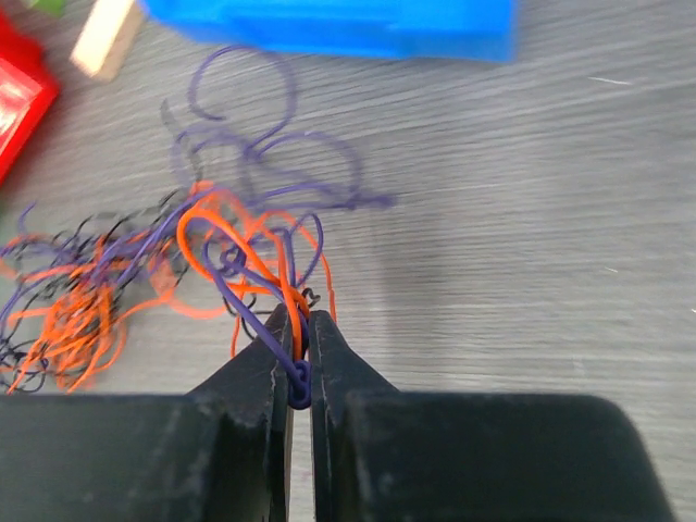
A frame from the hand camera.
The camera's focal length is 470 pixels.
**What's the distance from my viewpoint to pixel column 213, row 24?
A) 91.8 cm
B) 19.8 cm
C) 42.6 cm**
B

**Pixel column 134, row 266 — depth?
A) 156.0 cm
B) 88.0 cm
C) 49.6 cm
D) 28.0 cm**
D

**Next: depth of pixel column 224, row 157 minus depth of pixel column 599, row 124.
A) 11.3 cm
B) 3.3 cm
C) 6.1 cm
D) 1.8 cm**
C

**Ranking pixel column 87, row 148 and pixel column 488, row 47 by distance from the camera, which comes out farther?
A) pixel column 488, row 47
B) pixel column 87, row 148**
B

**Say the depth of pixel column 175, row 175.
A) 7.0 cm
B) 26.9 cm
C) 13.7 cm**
B

